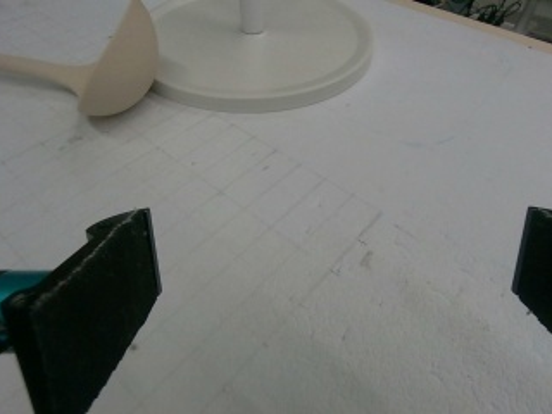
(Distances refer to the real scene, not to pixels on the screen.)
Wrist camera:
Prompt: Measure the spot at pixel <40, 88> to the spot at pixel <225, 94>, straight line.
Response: 146 millimetres.

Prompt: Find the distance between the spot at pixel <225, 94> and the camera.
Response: 261 millimetres.

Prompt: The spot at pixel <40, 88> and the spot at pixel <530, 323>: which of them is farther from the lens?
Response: The spot at pixel <40, 88>.

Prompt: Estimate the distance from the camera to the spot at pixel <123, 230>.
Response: 82 millimetres.

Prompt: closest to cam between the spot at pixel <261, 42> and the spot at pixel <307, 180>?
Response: The spot at pixel <307, 180>.

